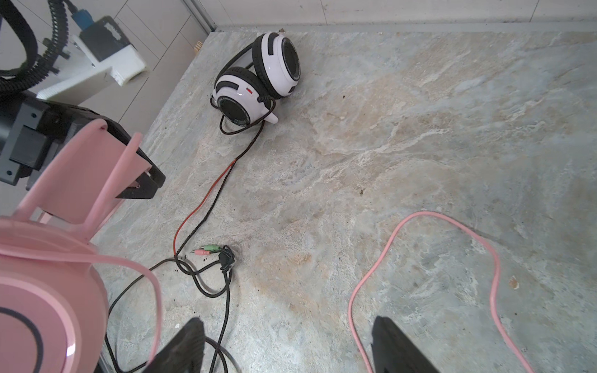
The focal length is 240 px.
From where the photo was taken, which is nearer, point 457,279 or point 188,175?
point 457,279

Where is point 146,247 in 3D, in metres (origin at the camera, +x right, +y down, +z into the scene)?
(-0.307, 0.115, 0.468)

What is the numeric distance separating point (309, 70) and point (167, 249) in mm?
420

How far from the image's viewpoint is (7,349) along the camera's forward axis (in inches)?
3.79

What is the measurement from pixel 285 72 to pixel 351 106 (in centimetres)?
12.2

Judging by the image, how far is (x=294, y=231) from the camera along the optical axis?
1.175 ft

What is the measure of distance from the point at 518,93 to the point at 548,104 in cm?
3.0

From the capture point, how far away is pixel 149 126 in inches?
27.13

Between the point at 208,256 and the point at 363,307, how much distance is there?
0.258 meters

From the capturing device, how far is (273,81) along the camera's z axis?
16.10 inches

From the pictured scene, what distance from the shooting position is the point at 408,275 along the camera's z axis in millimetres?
282

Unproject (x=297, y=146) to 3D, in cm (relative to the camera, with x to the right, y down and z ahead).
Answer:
(-0.4, -6.2, 41.6)

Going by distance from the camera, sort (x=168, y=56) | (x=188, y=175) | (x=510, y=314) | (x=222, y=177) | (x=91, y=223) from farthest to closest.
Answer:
(x=168, y=56) > (x=188, y=175) > (x=222, y=177) > (x=510, y=314) > (x=91, y=223)

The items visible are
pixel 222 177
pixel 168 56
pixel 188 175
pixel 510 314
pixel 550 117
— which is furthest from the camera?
pixel 168 56

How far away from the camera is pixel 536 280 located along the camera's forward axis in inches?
9.52

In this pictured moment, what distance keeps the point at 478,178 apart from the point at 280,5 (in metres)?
0.517

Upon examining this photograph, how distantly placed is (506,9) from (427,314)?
41.0 centimetres

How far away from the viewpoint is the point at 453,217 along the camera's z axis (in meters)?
0.288

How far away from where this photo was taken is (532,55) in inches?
12.80

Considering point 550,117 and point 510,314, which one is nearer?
point 510,314

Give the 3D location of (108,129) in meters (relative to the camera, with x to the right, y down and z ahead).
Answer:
(-0.151, -0.042, 0.186)

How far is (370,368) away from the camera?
0.858ft

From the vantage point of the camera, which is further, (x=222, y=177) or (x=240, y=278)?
(x=222, y=177)
